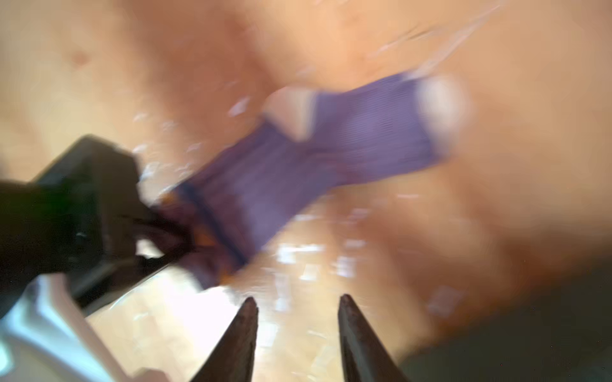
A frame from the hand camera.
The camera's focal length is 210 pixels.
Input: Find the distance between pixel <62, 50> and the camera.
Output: ~226mm
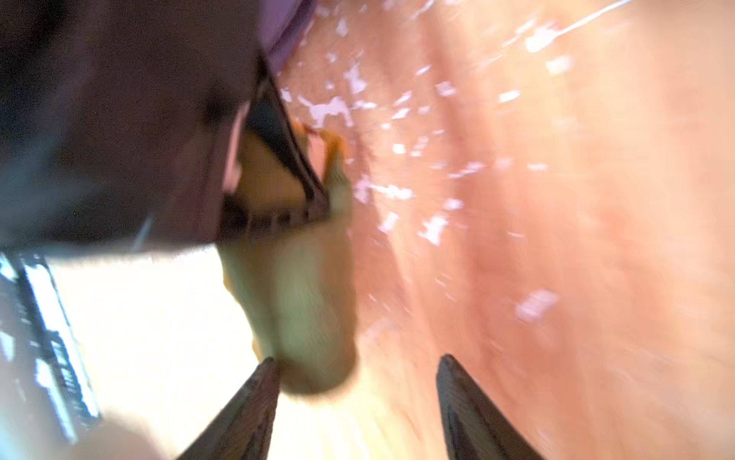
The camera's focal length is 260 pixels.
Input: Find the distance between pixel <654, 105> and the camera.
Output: ~192mm
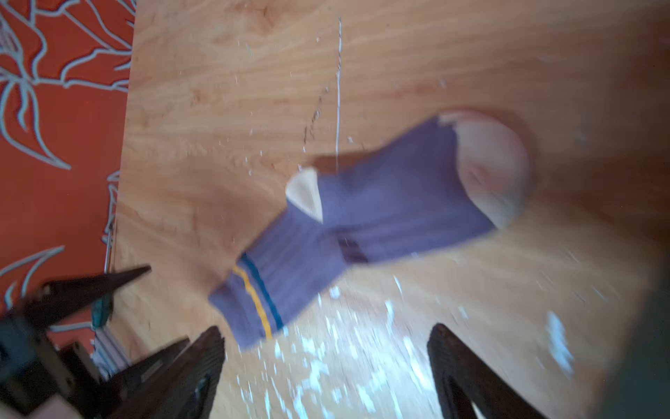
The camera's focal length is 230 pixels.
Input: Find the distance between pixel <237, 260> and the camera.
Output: ~278mm
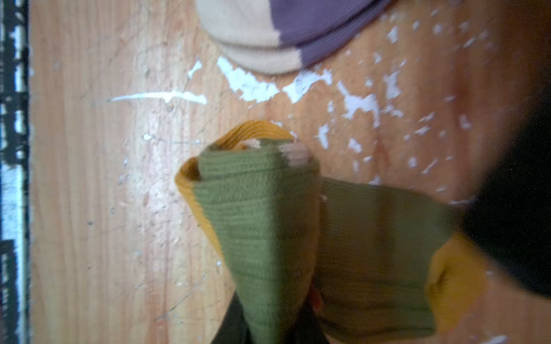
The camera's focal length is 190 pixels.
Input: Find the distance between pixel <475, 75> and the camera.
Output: ~138mm
